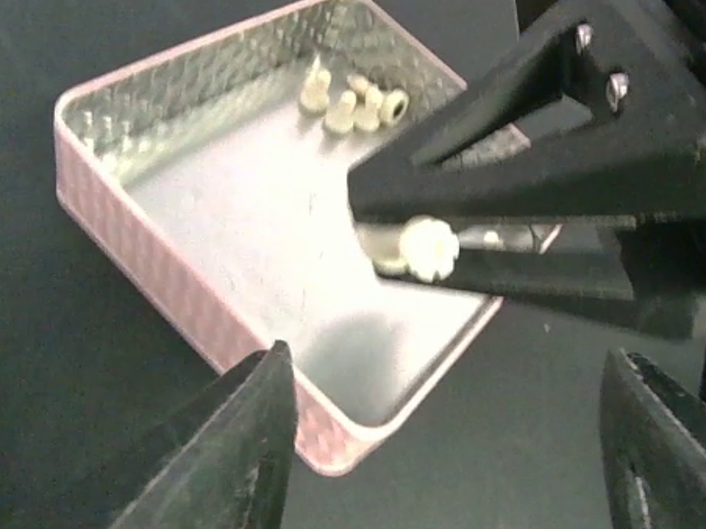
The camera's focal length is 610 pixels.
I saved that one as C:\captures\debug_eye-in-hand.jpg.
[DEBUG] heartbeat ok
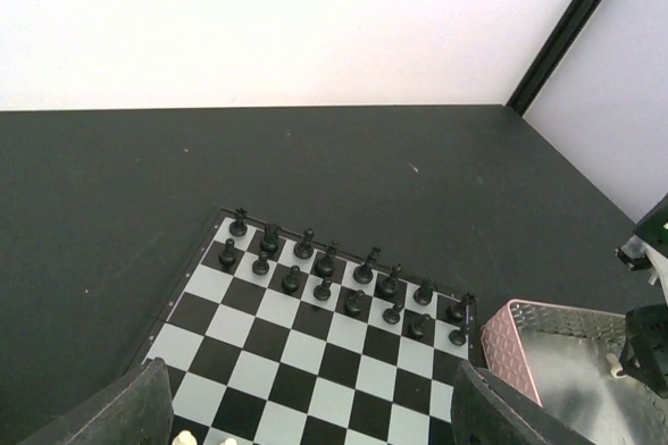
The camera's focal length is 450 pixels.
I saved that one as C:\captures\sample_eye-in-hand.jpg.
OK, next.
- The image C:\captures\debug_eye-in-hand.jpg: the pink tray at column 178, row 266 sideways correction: Left 0.093 m
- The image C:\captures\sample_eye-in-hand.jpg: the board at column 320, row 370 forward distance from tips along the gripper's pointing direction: 0.201 m
